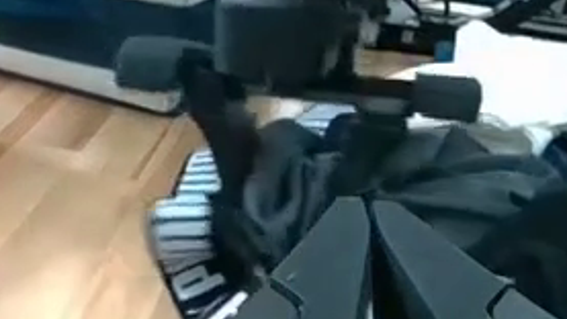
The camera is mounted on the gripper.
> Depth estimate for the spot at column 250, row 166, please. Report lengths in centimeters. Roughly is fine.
The depth is 32 cm.
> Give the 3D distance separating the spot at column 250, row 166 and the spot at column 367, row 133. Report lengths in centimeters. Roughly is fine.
Looks like 6 cm.
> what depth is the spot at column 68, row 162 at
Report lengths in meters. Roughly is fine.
I'd say 0.46 m.
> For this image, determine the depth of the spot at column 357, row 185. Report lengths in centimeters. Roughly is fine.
The camera is 31 cm from the spot at column 357, row 185.
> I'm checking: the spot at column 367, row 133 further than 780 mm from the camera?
No.
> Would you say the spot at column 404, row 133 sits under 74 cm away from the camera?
Yes.
